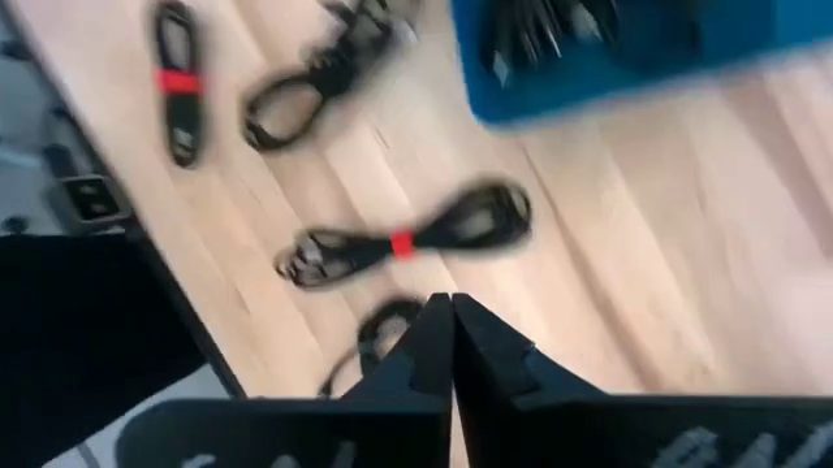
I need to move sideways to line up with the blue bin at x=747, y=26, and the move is 183 millimeters to the right.
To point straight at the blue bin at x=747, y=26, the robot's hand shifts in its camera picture up.
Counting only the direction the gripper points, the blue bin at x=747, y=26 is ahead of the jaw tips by 174 millimeters.
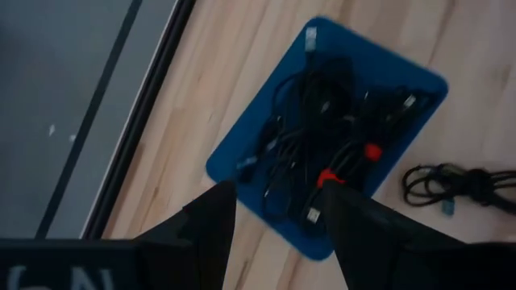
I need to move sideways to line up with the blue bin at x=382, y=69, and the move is 149 millimeters to the right.
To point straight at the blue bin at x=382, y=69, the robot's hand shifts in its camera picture up.
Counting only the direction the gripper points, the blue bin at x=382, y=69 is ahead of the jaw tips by 257 millimeters.
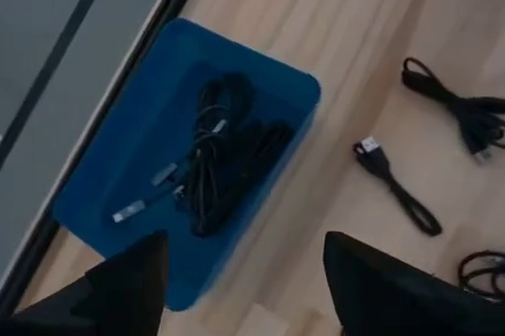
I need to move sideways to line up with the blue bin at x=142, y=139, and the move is 104 millimeters to the left.
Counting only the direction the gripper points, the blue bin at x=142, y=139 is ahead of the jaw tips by 351 millimeters.
